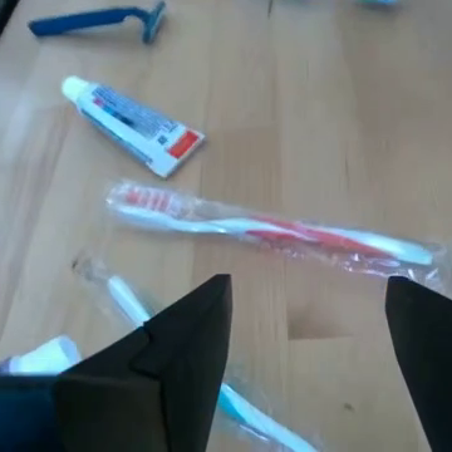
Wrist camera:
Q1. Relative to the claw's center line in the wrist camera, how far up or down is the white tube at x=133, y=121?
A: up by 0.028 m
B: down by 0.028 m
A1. A

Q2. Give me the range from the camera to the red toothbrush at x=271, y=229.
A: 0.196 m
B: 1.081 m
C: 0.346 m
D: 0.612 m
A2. A

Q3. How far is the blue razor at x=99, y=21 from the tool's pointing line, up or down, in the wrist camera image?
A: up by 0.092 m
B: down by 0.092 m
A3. A

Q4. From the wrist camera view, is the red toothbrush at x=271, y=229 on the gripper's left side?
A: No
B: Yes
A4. B

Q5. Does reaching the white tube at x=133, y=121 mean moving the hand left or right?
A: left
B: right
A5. A

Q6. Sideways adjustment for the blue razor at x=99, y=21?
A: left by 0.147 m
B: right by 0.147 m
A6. A

